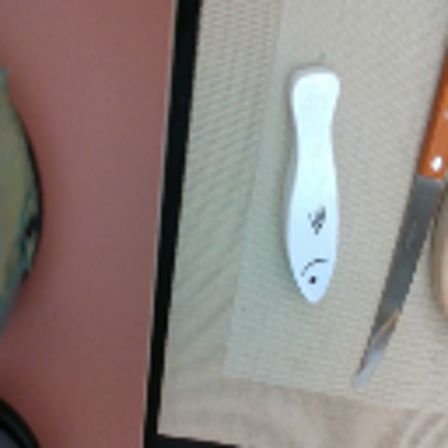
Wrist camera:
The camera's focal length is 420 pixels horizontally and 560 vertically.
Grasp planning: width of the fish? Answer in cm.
2.8
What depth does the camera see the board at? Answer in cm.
27.8
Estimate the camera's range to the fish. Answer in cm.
26.2
